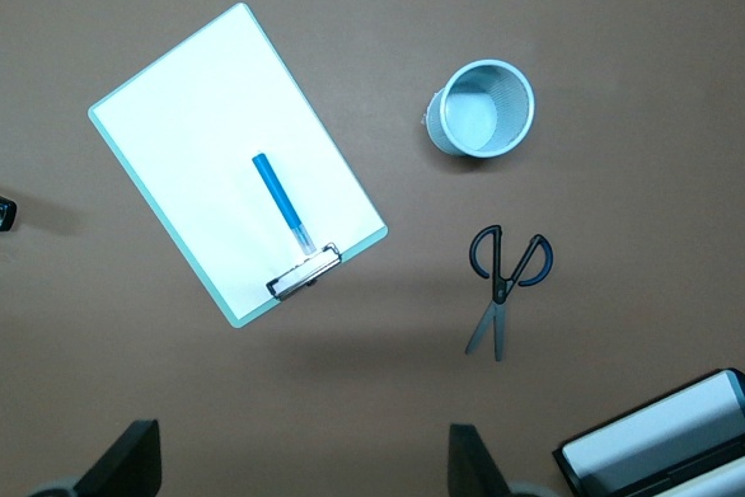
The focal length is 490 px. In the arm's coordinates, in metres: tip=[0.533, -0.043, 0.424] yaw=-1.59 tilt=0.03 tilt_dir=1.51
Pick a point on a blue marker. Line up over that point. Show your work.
Blue marker: pixel (263, 165)
Where the gripper would land: (339, 266)
Offset right in the picture ≈ -0.082 m
Offset up in the picture ≈ 0.118 m
Picture right, in the arm's axes = (cos(yaw), sin(yaw)) = (cos(-1.59), sin(-1.59)) = (-0.019, -1.000)
Picture up, in the arm's axes = (-sin(yaw), cos(yaw)) = (1.000, -0.019)
Move = offset right · picture right + offset up · picture up = -0.082 · (-0.019, -1.000) + 0.118 · (1.000, -0.019) = (0.120, 0.080) m
New position = tip + move = (0.533, -0.043) + (0.120, 0.080) = (0.653, 0.037) m
Length of the move = √(0.120² + 0.080²) = 0.144 m
Lined up already (within 0.02 m)? 0.144 ≥ 0.02, so no
